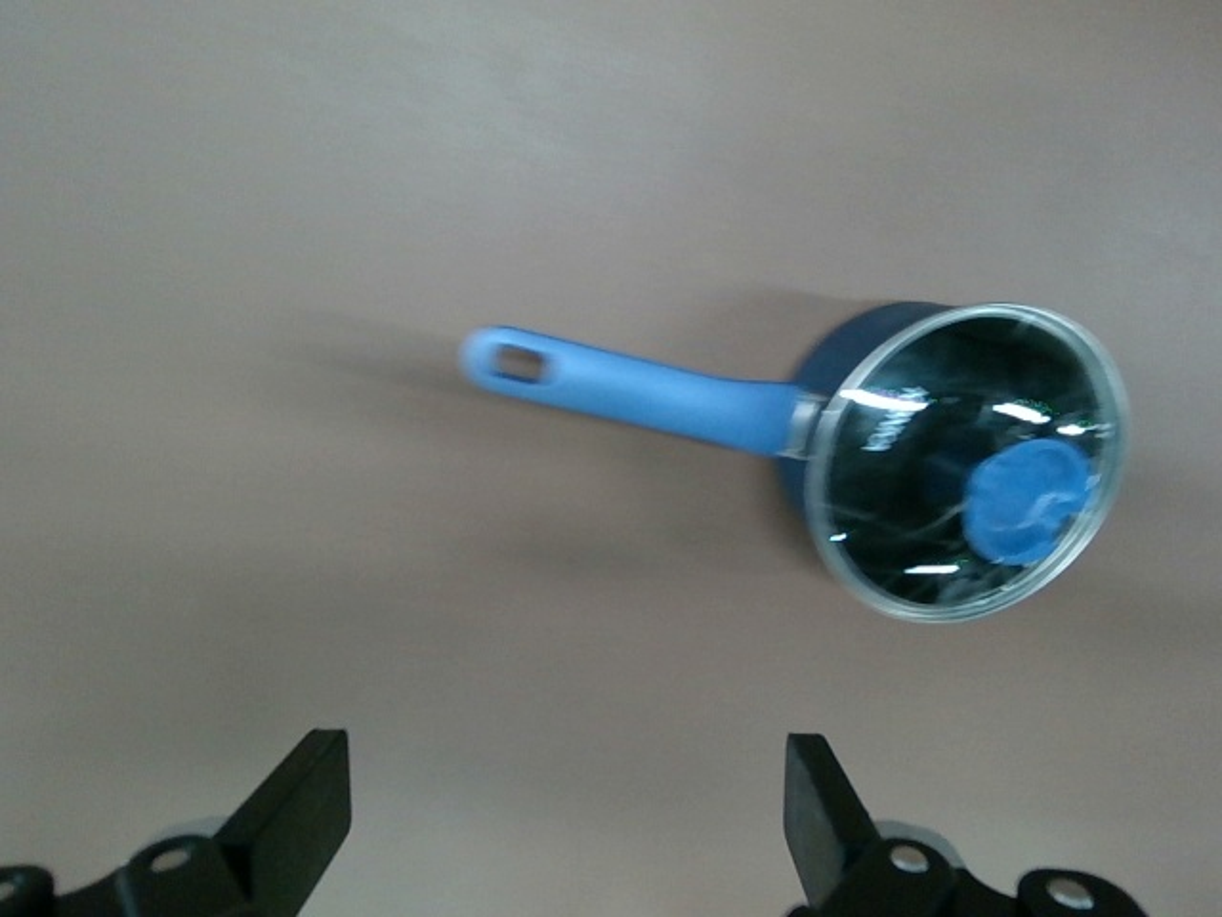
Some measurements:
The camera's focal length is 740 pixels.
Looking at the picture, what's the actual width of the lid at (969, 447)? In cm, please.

Approx. 17.2 cm

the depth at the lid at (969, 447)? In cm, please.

Approx. 35.5 cm

